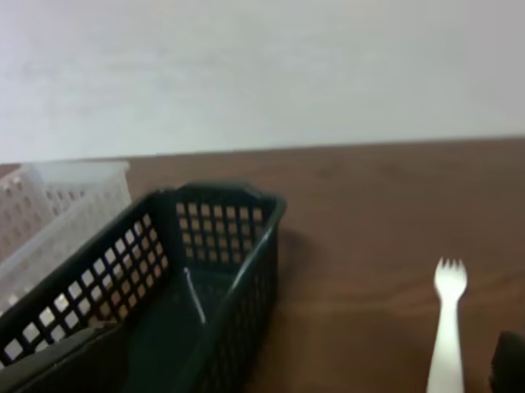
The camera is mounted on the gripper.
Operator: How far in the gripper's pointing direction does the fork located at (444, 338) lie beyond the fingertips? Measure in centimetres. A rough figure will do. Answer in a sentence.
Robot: Depth-wise, along the approach, the fork located at (444, 338) lies in front of the fingers by 15 centimetres.
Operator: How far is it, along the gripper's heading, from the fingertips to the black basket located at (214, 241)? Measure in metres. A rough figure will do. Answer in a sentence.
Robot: In the pointing direction, the distance still to close between the jaws and the black basket located at (214, 241) is 0.24 metres.
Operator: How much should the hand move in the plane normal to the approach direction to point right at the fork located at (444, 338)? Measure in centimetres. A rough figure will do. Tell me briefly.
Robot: Go 10 centimetres right and 13 centimetres down.
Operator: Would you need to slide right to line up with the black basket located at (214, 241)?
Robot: no
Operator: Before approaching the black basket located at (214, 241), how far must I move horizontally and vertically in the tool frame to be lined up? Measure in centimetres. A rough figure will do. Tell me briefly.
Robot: Shift 9 centimetres left and 10 centimetres down.
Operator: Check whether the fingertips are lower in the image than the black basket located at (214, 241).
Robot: Yes.
